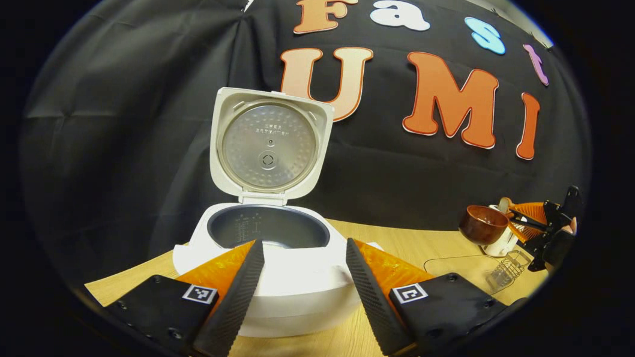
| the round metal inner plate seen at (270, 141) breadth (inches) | 7.6 |
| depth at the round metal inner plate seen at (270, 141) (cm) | 37.5 |
